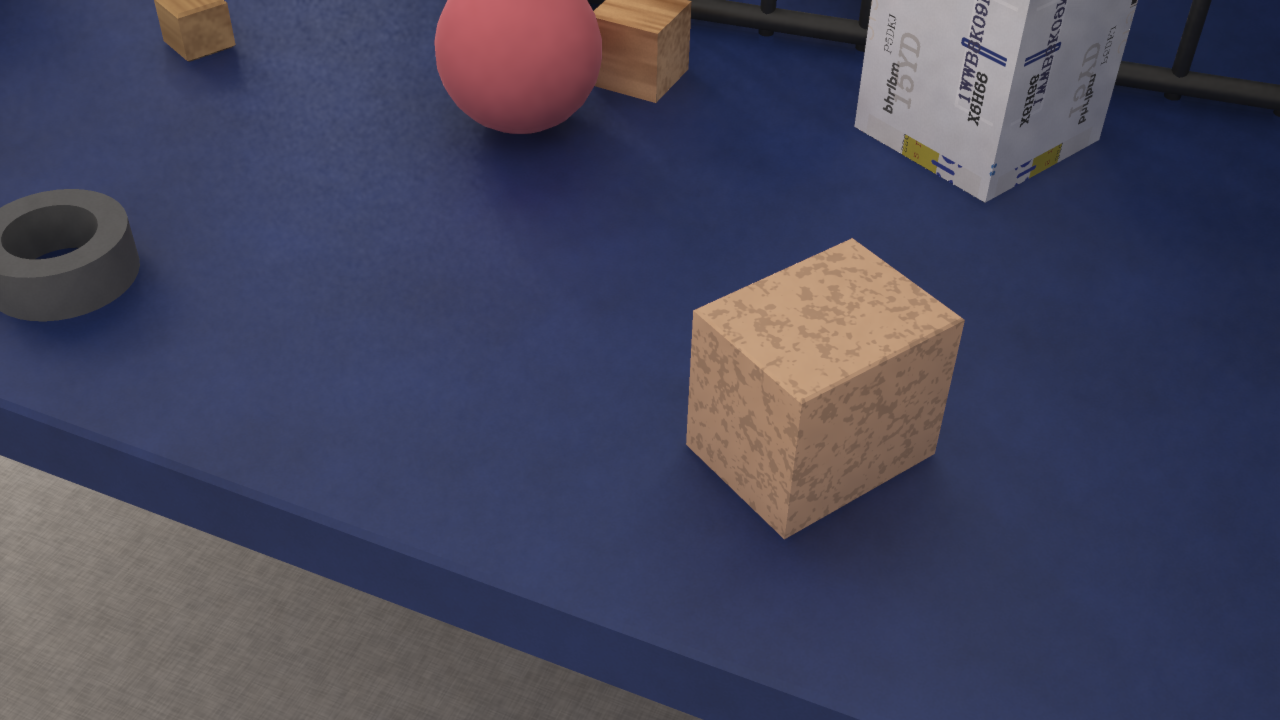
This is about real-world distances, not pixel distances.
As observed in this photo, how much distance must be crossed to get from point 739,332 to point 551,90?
18.2 centimetres

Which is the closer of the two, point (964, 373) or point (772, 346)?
point (772, 346)

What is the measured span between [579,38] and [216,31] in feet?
0.59

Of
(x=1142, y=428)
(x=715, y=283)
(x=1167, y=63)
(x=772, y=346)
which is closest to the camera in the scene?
(x=772, y=346)

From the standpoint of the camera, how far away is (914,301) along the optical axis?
1.297 ft

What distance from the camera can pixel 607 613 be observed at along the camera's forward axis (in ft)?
1.25

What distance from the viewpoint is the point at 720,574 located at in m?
0.39

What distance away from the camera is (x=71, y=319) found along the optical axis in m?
0.47

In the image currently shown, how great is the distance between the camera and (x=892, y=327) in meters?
0.39

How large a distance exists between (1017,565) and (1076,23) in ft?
0.71

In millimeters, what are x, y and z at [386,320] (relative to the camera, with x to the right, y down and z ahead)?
(-87, -14, 472)

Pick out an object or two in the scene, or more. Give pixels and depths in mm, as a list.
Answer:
- box (819, 383): 368 mm
- cube (195, 26): 594 mm

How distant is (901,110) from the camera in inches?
21.40

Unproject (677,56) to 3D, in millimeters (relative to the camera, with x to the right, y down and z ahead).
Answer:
(16, -130, 588)

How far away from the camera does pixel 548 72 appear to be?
521 mm

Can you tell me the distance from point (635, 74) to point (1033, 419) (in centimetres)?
23.5

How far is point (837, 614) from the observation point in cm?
38.0

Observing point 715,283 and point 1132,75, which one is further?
point 1132,75
